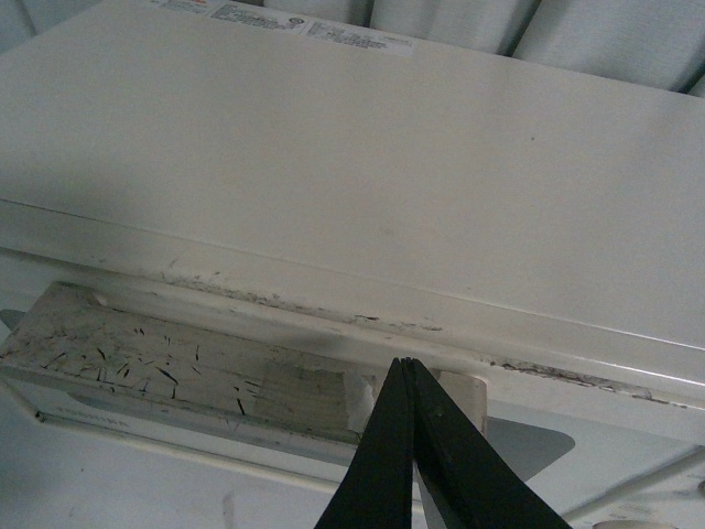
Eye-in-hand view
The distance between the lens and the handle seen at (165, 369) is 12 cm.
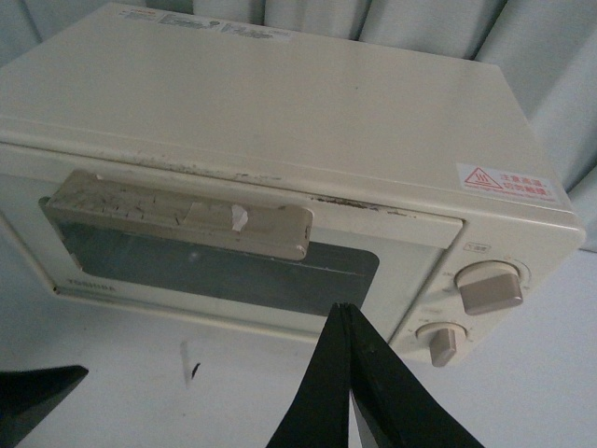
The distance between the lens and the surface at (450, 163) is 21 cm.
